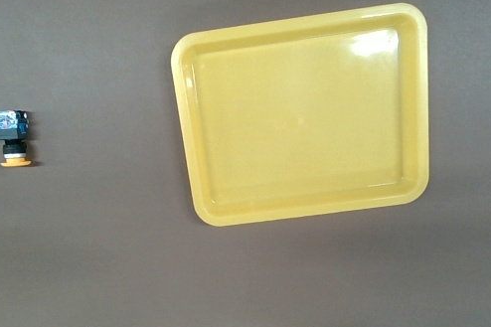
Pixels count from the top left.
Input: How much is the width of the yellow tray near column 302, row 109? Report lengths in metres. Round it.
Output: 0.33
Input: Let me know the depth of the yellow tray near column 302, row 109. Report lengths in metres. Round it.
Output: 0.54
